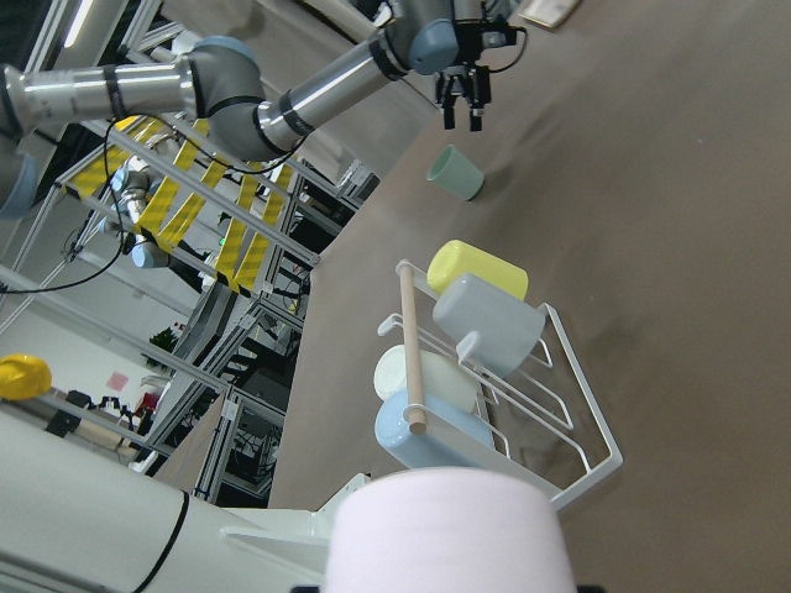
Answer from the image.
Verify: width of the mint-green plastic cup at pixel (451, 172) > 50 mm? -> Yes.
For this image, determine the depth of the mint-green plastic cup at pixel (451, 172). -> Somewhere near 1011 mm.
